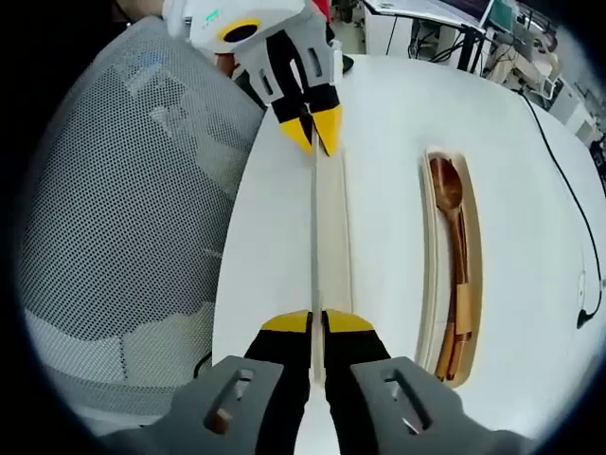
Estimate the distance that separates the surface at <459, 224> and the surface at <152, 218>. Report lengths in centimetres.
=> 29.5 centimetres
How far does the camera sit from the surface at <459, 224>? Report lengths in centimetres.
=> 15.1 centimetres
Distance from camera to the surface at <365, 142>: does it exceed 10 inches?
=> No
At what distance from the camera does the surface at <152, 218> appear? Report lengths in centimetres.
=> 15.2 centimetres
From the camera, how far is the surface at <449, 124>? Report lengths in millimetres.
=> 206 millimetres
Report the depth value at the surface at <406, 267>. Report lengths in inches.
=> 6.4 inches
